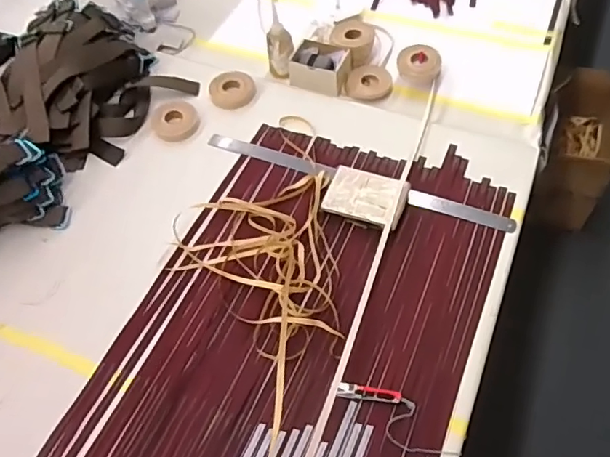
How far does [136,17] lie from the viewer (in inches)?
52.65

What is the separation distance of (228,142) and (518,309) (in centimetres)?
109.9

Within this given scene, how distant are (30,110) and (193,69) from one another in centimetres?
35.7

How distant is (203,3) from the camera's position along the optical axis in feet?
4.710

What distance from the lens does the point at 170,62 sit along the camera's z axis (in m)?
1.274

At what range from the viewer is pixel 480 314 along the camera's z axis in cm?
83.8

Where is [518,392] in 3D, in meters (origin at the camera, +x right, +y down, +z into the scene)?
(0.649, 0.500, 1.535)

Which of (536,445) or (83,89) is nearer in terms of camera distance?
(83,89)

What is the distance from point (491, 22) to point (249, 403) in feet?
3.629

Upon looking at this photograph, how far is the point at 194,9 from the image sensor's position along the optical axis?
1415 mm

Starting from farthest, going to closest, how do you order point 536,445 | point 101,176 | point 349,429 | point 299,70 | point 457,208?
1. point 536,445
2. point 299,70
3. point 101,176
4. point 457,208
5. point 349,429

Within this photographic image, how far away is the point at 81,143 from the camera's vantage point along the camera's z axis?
43.97 inches

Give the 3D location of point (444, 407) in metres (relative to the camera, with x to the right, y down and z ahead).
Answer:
(0.208, 0.267, 0.757)

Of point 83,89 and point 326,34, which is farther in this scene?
point 326,34

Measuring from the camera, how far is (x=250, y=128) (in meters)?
1.132

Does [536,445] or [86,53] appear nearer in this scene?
[86,53]

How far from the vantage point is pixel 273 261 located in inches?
36.50

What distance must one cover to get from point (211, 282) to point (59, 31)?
68.0 cm

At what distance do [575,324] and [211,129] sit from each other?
1.254 meters

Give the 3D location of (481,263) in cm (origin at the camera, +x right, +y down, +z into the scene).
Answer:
(31.0, 6.1, 89.7)

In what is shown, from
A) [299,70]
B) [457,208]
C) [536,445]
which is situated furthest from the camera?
[536,445]

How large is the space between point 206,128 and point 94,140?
0.748 feet

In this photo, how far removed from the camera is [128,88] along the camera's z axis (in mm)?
1205
